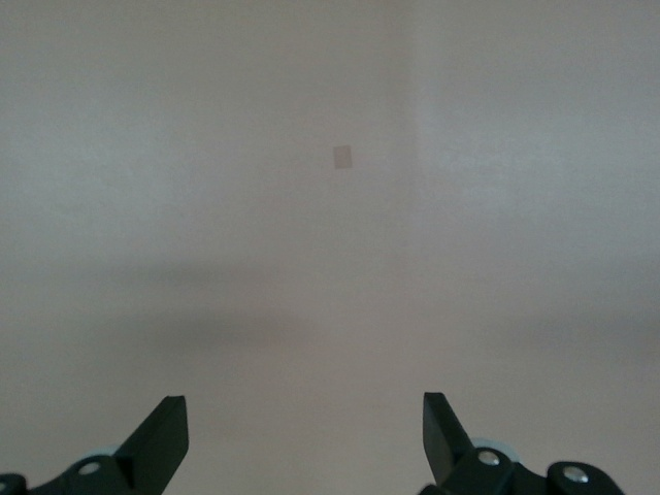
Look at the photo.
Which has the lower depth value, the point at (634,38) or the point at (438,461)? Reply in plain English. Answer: It's the point at (438,461).
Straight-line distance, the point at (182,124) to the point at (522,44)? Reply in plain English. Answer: Best guess: 454mm.
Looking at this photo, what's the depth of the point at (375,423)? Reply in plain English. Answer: 570mm.
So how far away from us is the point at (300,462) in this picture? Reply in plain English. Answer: Looks like 578mm.
